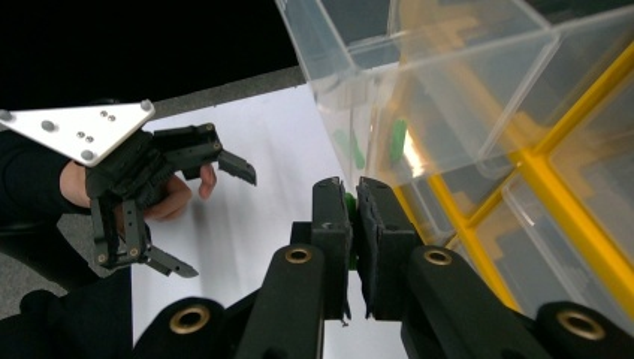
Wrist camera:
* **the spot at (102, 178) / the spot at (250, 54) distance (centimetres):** 96.7
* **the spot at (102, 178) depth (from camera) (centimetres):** 25.6
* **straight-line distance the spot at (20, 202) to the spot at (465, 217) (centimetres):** 42.2
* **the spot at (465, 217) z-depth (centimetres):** 25.1
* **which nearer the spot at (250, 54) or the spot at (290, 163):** spot at (290, 163)
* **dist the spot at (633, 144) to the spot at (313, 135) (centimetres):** 35.7
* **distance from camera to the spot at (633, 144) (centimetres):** 12.8
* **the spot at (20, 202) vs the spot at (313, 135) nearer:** spot at (20, 202)
